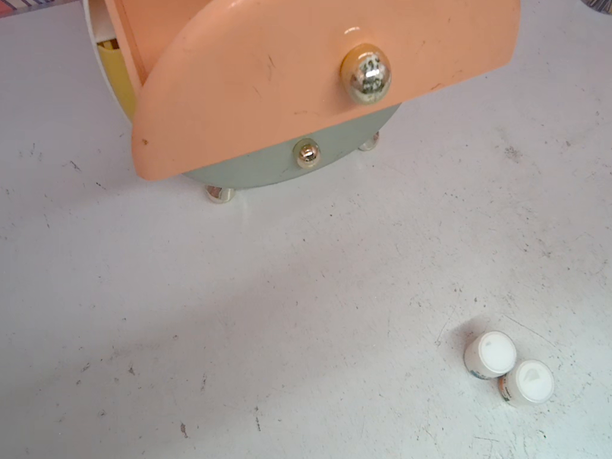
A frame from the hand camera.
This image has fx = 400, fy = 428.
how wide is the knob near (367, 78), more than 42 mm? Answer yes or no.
No.
